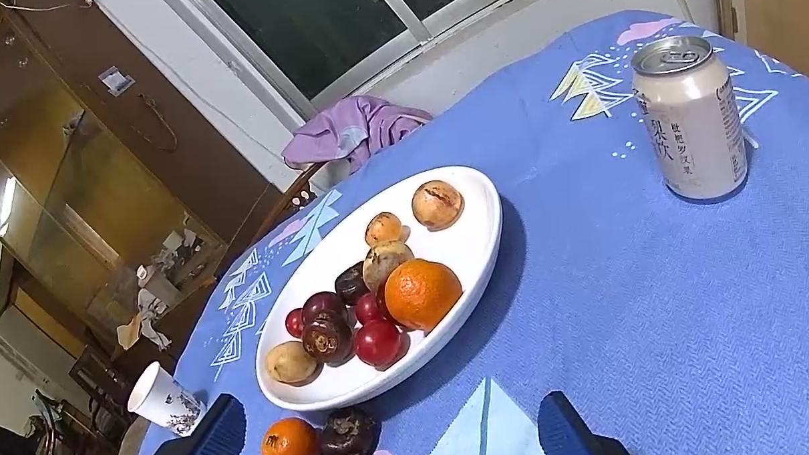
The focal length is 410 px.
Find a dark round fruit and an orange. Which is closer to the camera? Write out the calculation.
Dark round fruit: at (325, 339), depth ≈ 31.3 cm
Orange: at (422, 290), depth ≈ 23.7 cm
Depths: 23.7 < 31.3
Answer: orange
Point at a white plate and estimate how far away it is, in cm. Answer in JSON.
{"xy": [466, 245], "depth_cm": 32.2}
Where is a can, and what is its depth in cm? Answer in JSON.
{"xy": [682, 85], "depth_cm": 15.7}
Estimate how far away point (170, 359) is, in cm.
150.6
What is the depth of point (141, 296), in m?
1.388
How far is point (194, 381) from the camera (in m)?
0.541
